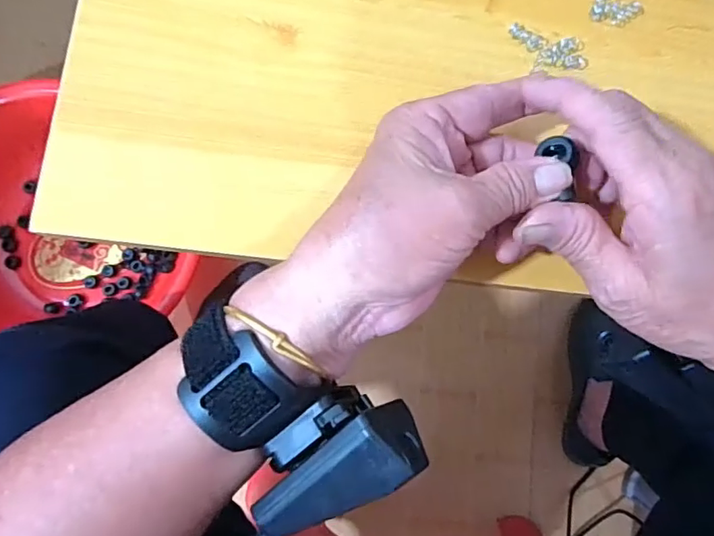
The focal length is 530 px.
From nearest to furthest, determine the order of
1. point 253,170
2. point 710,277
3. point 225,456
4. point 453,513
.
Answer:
1. point 710,277
2. point 225,456
3. point 253,170
4. point 453,513

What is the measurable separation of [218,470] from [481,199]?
0.14 meters

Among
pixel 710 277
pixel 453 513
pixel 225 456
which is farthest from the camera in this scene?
pixel 453 513

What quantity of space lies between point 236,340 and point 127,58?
0.492 feet

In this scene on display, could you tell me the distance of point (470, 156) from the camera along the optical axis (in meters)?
0.22

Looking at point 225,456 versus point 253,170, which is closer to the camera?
point 225,456

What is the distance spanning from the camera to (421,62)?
25.8 cm

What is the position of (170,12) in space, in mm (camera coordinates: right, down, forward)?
(-86, -120, 258)

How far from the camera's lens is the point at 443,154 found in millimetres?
196

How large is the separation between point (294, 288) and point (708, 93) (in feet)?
0.78

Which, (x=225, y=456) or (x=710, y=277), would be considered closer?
(x=710, y=277)

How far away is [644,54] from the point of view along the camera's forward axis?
0.858 feet

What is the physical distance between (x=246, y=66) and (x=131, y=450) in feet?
0.57

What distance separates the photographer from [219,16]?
25.9 centimetres

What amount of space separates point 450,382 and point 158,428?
0.57m

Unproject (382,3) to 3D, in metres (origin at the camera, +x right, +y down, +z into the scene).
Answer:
(0.013, -0.131, 0.260)

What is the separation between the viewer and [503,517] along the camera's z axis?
0.69 meters

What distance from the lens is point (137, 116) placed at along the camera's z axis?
251 millimetres

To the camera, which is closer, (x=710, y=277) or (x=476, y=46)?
(x=710, y=277)

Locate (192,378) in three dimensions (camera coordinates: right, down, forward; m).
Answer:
(-0.057, 0.039, 0.193)

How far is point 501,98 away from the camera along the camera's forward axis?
212mm

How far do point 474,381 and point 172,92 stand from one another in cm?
57.9

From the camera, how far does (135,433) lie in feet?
0.65
